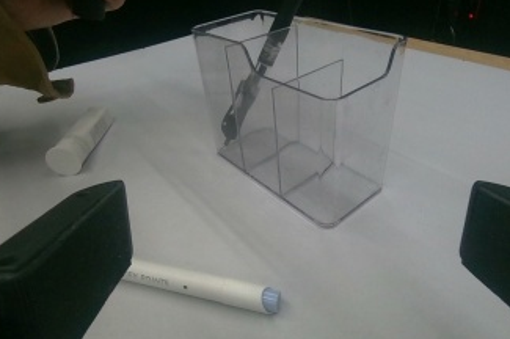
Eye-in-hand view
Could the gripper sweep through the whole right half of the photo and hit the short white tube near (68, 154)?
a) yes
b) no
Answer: b
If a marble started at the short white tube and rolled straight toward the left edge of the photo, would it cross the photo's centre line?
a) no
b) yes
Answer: a
